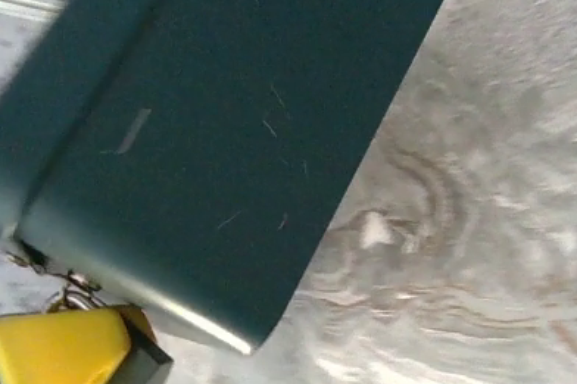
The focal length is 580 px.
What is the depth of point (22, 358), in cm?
15.1
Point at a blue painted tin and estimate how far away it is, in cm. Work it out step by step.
Location: (212, 109)
Endpoints: (61, 12), (359, 164)
Apparent size = √((359 − 61)² + (164 − 12)²) = 335 px
Real size ≈ 7.0 cm
Distance = focal length × real size ÷ apparent size = 580 × 7.0 ÷ 335 = 12.1 cm
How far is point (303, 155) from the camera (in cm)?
13.1
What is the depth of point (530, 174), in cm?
20.0
